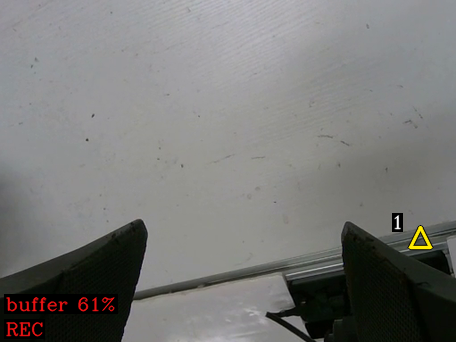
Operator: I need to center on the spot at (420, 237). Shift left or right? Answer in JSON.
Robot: {"value": "right"}
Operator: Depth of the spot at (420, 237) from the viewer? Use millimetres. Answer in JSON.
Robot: {"value_mm": 411}
